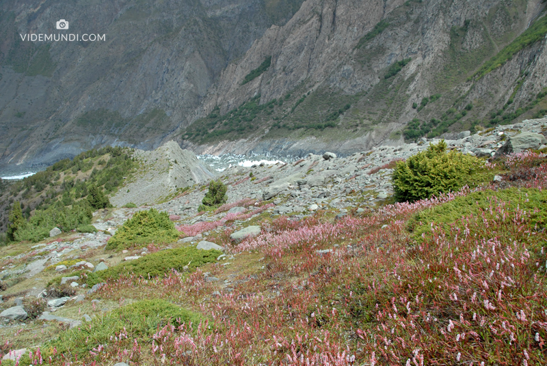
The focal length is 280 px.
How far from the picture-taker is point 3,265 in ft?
40.6

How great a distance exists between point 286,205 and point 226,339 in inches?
401

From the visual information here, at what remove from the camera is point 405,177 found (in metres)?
9.16

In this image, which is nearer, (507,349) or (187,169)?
(507,349)

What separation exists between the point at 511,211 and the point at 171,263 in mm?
7142

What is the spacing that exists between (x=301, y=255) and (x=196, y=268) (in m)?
2.84

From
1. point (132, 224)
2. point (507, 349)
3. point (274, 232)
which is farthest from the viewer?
point (132, 224)

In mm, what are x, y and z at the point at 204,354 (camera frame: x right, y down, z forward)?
(-705, 1740, 2842)

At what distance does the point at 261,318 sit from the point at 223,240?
19.9 ft

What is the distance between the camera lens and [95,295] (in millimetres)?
5898

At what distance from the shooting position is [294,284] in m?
4.76

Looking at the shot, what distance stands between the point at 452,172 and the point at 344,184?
6.97m

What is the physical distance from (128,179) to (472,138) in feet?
156

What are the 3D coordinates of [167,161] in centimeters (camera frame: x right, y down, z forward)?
(-1910, -387, 5025)

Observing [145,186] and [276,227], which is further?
[145,186]

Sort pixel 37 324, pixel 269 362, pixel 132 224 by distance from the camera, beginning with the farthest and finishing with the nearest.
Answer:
pixel 132 224 > pixel 37 324 > pixel 269 362

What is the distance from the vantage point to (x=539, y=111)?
64125 mm

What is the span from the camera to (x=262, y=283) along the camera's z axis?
5191 mm

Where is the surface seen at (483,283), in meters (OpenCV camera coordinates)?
(2.02, 0.96, 2.69)

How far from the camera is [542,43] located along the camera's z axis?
7438 cm

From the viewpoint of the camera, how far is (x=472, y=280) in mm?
2877

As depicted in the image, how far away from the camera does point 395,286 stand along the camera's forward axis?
3312mm

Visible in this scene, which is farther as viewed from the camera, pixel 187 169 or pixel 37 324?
pixel 187 169
